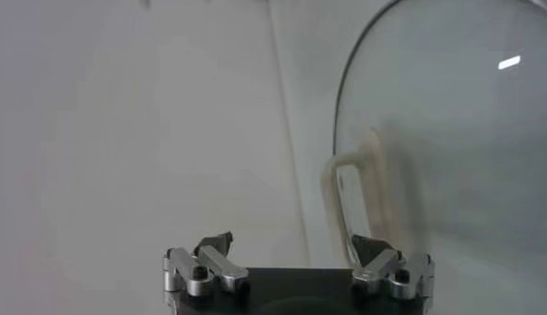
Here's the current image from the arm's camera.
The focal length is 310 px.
- range to the handle at <351, 197>: 14 inches
- point <289, 184> observed depth: 23 inches
- estimated depth of point <249, 237>: 22 inches
- nearer of point <0, 34> and point <391, 233>: point <391, 233>
- 3D dist the handle at <351, 197> to point <484, 304>: 7 inches
- direct distance point <100, 151>–point <289, 184>: 13 inches
